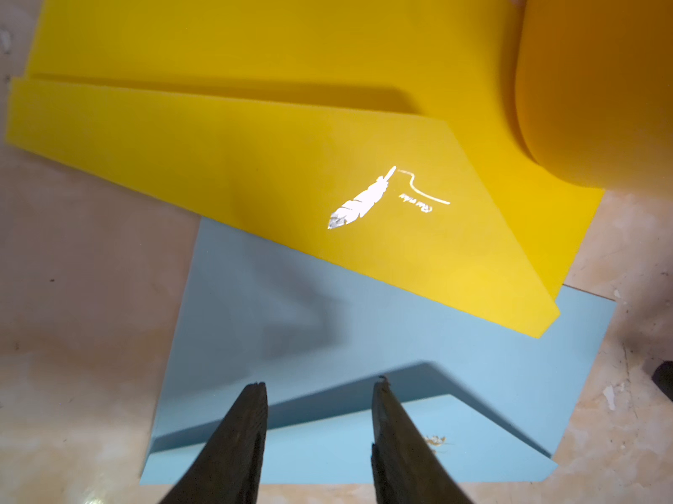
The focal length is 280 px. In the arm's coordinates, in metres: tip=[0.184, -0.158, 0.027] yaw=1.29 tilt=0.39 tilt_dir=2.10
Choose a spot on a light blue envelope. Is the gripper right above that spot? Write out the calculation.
Light blue envelope: at (285, 321)
Where the gripper would land: (300, 368)
Offset right in the image: about -0.006 m
Offset up in the image: about 0.019 m
Image right, in the arm's axes = (cos(yaw), sin(yaw)) = (cos(1.29), sin(1.29)) = (0.277, 0.961)
Image up, in the arm's axes = (-sin(yaw), cos(yaw)) = (-0.961, 0.277)
Move = offset right * image right + offset up * image up = -0.006 * (0.277, 0.961) + 0.019 * (-0.961, 0.277) = (-0.020, -0.001) m
Target = tip + move = (0.184, -0.158) + (-0.020, -0.001) = (0.164, -0.159) m
Length of the move = sqrt((-0.020)^2 + (-0.001)^2) = 0.02002 m
Lined up (within 0.02 m)? 0.02002 >= 0.02, so no
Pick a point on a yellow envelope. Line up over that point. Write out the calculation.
Yellow envelope: at (372, 65)
Where the gripper would land: (300, 368)
Offset right in the image: about 0.025 m
Offset up in the image: about 0.104 m
Image right, in the arm's axes = (cos(yaw), sin(yaw)) = (cos(1.29), sin(1.29)) = (0.277, 0.961)
Image up, in the arm's axes = (-sin(yaw), cos(yaw)) = (-0.961, 0.277)
Move = offset right * image right + offset up * image up = 0.025 * (0.277, 0.961) + 0.104 * (-0.961, 0.277) = (-0.093, 0.053) m
Target = tip + move = (0.184, -0.158) + (-0.093, 0.053) = (0.091, -0.105) m
Length of the move = sqrt((-0.093)^2 + 0.053^2) = 0.107 m
Lined up before moving (within 0.02 m)? 0.107 >= 0.02, so no
